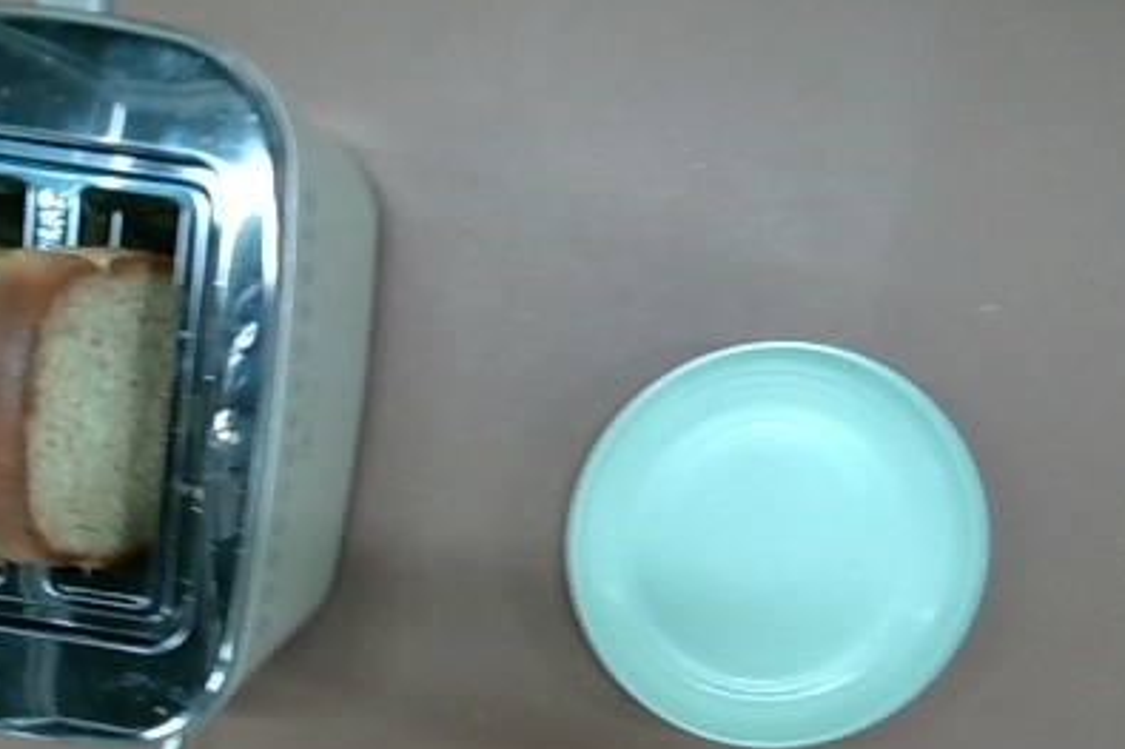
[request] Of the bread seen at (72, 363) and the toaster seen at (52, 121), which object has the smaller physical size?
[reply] The bread.
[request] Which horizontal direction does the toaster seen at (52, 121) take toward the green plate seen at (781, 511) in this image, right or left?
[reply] Right.
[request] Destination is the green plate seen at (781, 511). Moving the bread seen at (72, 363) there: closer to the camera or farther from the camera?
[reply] Farther.
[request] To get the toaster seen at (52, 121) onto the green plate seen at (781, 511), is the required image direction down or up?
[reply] Down.
